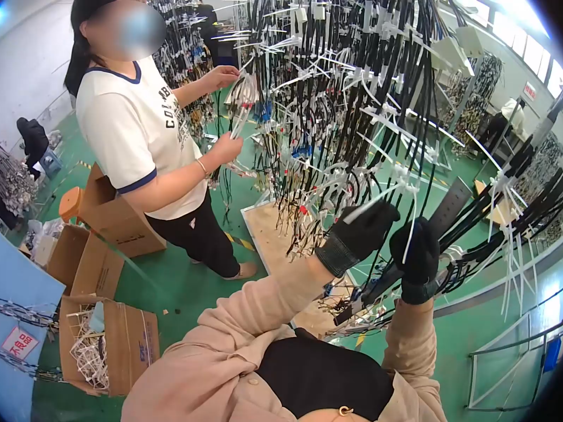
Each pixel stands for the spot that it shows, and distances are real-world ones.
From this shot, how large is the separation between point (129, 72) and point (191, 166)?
0.34 metres

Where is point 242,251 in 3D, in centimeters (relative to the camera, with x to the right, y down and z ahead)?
(-28.8, 30.1, 156.5)

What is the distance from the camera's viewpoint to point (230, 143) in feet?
2.00

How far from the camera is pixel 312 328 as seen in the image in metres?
1.16

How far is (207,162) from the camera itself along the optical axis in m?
0.55

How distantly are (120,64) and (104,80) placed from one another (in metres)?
0.12

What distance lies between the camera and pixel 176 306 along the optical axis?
1.31 m

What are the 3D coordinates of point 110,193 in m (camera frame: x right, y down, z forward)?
(-1.117, -0.113, 1.094)

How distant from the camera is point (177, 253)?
1.53 metres

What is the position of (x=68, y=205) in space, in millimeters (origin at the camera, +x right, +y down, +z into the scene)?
(-1845, -41, 1195)

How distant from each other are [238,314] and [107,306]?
0.95 meters

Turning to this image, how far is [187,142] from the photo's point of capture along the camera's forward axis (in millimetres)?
628

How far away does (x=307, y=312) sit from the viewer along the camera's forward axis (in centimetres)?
121.9

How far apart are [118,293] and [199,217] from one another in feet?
3.81

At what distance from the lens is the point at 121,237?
1.22 metres

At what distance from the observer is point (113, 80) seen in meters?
0.30
